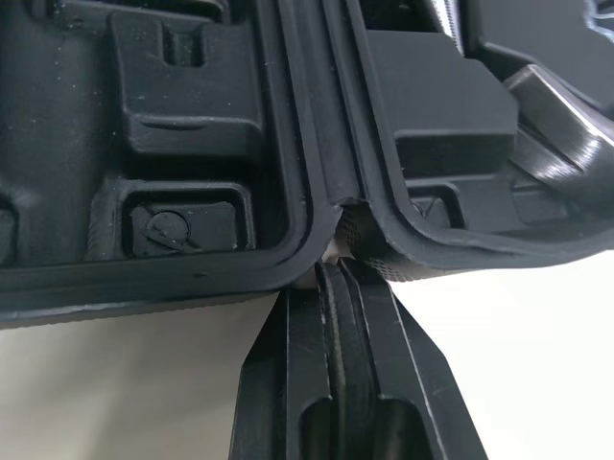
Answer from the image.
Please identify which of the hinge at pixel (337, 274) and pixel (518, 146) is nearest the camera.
The hinge at pixel (337, 274).
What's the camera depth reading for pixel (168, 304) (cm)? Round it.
6 cm.
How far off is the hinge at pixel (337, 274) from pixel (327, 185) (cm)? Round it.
2 cm.
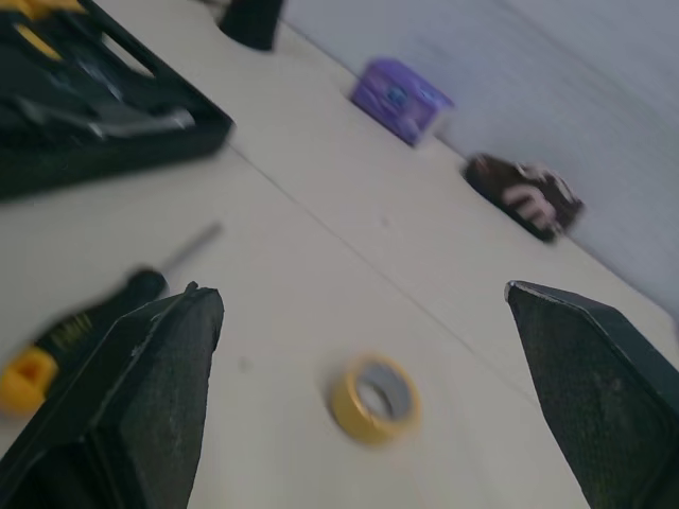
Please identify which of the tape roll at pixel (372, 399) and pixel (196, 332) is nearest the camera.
Pixel (196, 332).
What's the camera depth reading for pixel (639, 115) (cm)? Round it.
54 cm.
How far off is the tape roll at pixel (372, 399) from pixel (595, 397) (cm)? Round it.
16 cm.
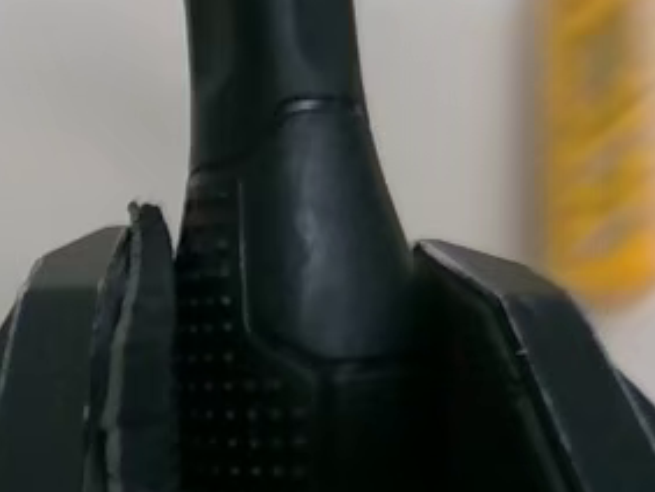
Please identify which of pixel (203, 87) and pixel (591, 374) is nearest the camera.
Pixel (591, 374).
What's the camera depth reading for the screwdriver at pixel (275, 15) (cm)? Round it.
9 cm.
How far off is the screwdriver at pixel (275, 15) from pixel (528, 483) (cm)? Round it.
5 cm.
